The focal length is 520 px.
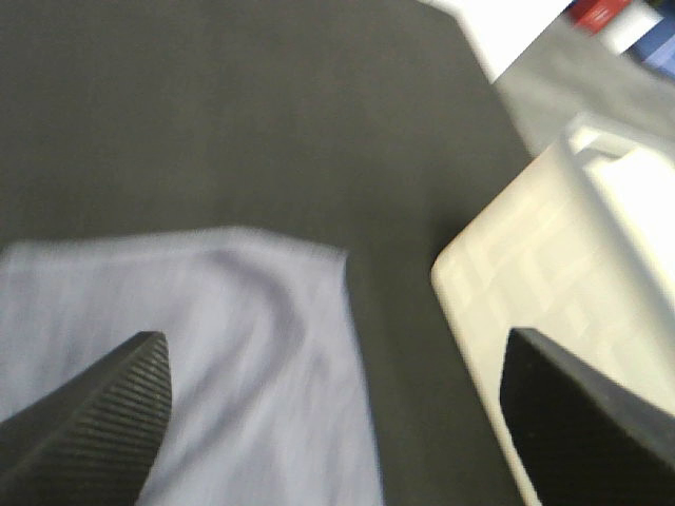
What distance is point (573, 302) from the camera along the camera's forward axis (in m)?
0.444

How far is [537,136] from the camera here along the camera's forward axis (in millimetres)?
2651

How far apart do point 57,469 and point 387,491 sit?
38.6 centimetres

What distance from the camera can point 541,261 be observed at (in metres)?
0.471

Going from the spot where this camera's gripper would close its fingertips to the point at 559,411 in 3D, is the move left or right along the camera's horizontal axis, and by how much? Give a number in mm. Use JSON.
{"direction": "right", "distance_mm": 41}

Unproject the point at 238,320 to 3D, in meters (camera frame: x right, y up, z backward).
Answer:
(-0.078, -0.074, -0.422)

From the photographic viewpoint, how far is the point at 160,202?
0.451m

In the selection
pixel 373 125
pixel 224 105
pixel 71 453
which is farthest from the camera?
pixel 373 125

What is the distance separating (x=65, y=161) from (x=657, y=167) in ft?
1.990

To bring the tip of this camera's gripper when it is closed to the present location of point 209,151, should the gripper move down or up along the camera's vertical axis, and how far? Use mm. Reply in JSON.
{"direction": "up", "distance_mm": 109}

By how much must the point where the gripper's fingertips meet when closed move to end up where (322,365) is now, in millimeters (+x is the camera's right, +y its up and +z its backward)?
(-11, -81, -312)

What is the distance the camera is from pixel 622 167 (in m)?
0.591

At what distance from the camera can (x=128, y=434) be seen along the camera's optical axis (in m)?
0.098

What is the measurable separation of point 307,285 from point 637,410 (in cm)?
40.1

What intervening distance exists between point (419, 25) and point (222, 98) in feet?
1.781

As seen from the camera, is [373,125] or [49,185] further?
[373,125]

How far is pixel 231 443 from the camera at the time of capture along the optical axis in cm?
36.1

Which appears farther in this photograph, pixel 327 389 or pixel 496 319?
pixel 496 319

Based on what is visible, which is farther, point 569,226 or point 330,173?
point 330,173

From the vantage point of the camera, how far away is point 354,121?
0.680m

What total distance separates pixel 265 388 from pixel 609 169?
448 mm

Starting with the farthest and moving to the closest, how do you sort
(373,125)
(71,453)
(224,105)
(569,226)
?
1. (373,125)
2. (224,105)
3. (569,226)
4. (71,453)

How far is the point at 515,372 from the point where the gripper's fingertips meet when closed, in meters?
0.040

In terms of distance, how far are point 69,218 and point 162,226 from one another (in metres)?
0.070

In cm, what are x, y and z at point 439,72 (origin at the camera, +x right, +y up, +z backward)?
(17.9, 27.3, -90.3)

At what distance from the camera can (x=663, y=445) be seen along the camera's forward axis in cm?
7.3

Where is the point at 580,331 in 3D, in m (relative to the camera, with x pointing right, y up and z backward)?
(0.204, -0.085, -0.437)
